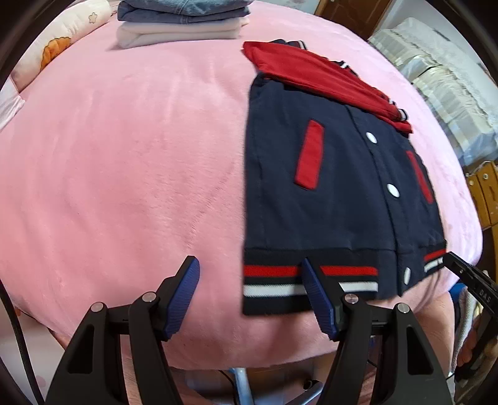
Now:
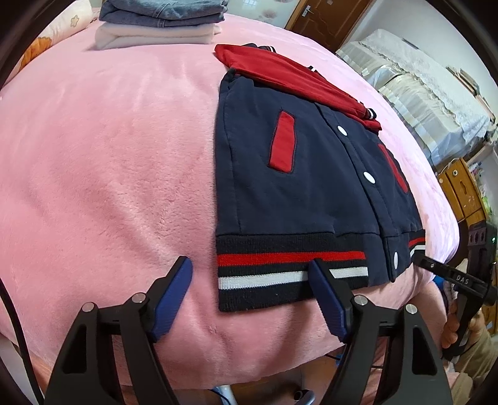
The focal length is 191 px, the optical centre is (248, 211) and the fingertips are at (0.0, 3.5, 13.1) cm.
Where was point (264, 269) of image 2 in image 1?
[284, 280]
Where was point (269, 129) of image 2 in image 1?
[297, 141]
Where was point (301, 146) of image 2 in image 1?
[328, 159]
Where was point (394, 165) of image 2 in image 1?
[421, 173]
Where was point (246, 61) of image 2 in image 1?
[275, 60]
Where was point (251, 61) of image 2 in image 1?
[281, 61]
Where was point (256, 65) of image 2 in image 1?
[285, 66]
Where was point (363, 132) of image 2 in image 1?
[393, 137]
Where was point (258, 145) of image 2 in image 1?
[285, 160]
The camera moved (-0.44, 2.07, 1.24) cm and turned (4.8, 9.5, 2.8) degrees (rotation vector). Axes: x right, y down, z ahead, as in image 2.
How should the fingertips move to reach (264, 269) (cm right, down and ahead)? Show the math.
In image 1: (284, 280)
Lens distortion: too large to triangulate
Depth by eye ≈ 9.9 cm
Right of the camera = (x - centre x) * depth / focal length = (264 - 248) * 9.9 / 191 = 0.8 cm
Down from the camera = (y - centre y) * depth / focal length = (269 - 211) * 9.9 / 191 = 3.0 cm
Offset = (right, down, depth) - fingertips = (0.8, 3.0, 9.9) - (0.0, 3.5, 13.1) = (0.8, -0.5, -3.2) cm
Between the fingers? maybe
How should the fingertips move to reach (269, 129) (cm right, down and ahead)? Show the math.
In image 1: (297, 141)
Lens distortion: small
Corrected for the turn = (297, 141) rotated by (-4.8, -9.5, -2.8) degrees = (261, 159)
Disparity in y = 159 - 129 = 30 px
Pixels from centre = 159 - 211 = -52 px
Depth = (focal length * move down - pixels from centre * move ahead) / disparity = (191 * 2.07 - (-52) * 1.24) / 30 = (395.37 - (-64.48)) / 30 = 459.85 / 30 = 15.3 cm
Right of the camera ≈ 1.8 cm
Down from the camera ≈ -7.0 cm
Offset = (right, down, depth) - fingertips = (1.8, -7.0, 15.3) - (0.0, 3.5, 13.1) = (1.8, -10.5, 2.2) cm
Between the fingers? no
